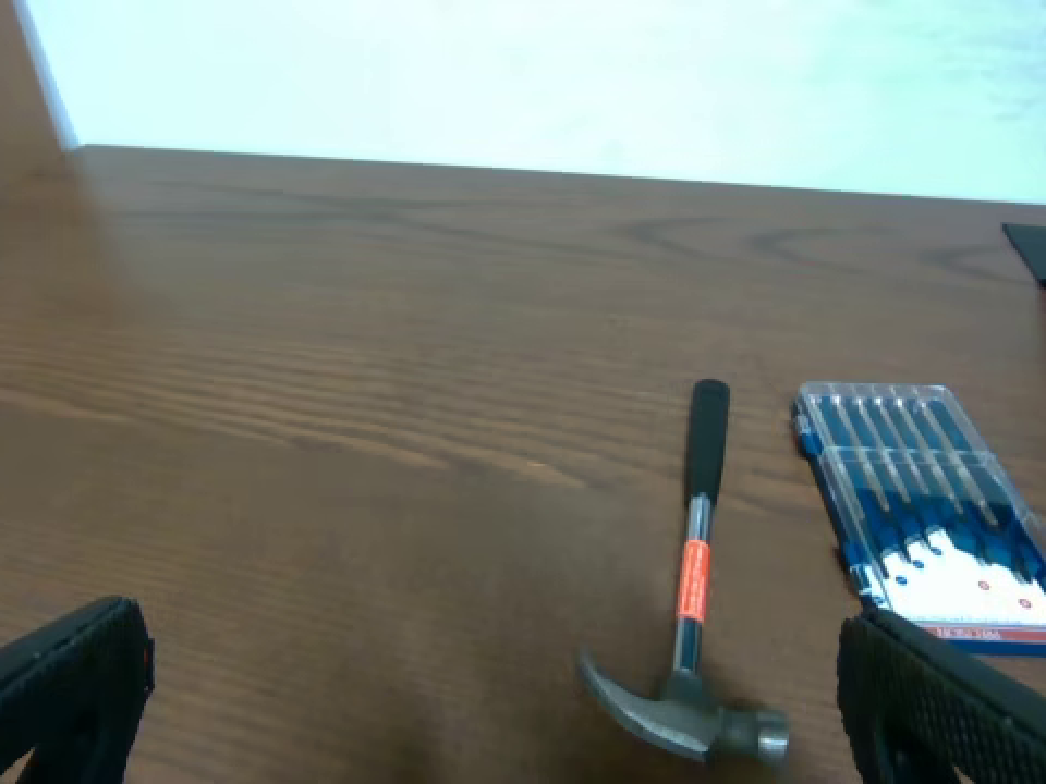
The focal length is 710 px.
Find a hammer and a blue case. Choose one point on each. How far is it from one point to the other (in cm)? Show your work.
Hammer: at (683, 721), depth ≈ 21.1 cm
Blue case: at (955, 558), depth ≈ 26.5 cm
Gap across the image ≈ 12.3 cm
Depth gap = 26.5 - 21.1 = 5.4 cm
Total distance = √(gap across the image² + depth gap²) = √(12.3² + 5.4²) = 13.4 cm
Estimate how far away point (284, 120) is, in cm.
62.7
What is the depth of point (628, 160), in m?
0.570
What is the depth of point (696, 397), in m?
0.344
